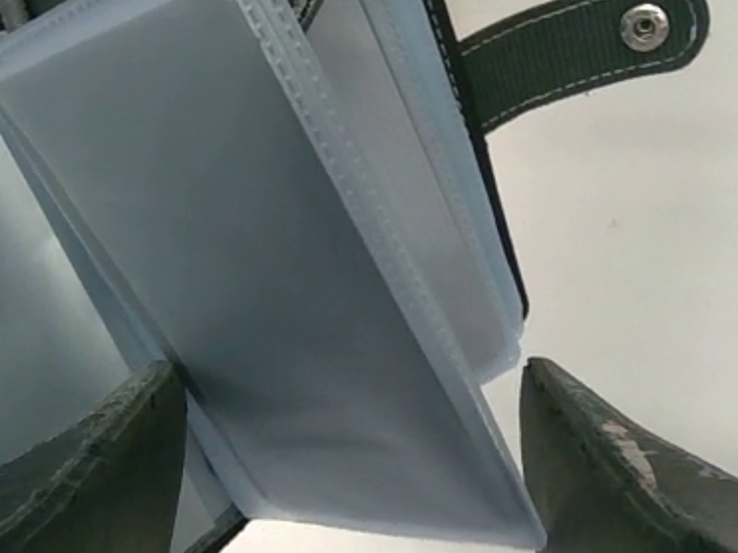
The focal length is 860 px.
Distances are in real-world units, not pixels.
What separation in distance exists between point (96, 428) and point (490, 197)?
0.095 m

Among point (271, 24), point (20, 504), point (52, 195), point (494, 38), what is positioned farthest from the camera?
point (494, 38)

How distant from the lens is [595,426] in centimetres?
11.0

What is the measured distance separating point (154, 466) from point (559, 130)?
1.276 feet

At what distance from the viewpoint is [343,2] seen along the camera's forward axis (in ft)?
0.451

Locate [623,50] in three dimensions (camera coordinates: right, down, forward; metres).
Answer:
(0.053, -0.047, 0.178)

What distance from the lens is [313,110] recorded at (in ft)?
0.361

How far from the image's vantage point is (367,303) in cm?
12.4

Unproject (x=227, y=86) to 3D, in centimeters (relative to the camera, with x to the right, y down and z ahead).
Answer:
(-1.8, -2.4, 10.9)

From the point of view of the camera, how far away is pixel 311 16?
0.126 metres

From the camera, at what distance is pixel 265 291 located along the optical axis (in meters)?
0.127

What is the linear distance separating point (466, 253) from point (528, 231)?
1.024 ft

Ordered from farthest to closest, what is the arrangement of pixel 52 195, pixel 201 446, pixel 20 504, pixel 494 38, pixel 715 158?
1. pixel 715 158
2. pixel 494 38
3. pixel 201 446
4. pixel 52 195
5. pixel 20 504

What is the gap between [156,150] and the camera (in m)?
0.119

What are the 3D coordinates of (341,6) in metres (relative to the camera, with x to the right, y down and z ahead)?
(-0.004, -0.043, 0.137)

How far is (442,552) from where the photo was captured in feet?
1.485

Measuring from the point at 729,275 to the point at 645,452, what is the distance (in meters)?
0.336

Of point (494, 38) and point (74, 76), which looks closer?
point (74, 76)

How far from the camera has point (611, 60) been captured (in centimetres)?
18.0

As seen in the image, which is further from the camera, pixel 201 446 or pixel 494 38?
pixel 494 38

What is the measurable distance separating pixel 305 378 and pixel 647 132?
1.168ft

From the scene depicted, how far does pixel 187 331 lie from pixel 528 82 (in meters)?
0.093

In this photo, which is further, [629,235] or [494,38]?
[629,235]
